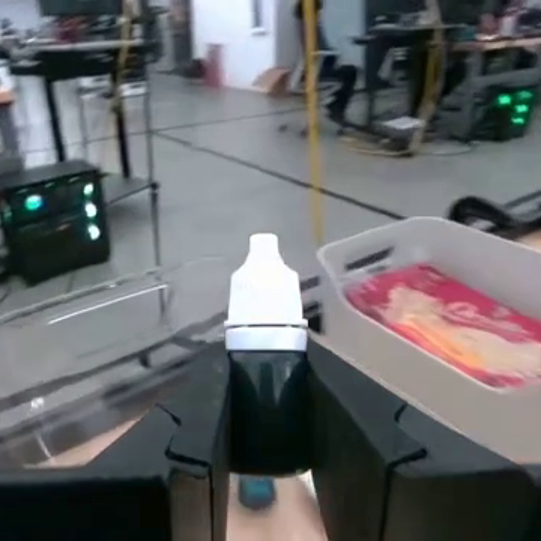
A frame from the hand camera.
A straight line from the red food packet @ column 510, row 350 to the white cap @ column 266, row 322 would be twenty-seven centimetres long.
Between the red food packet and the white cap, the object deeper in the scene is the red food packet.
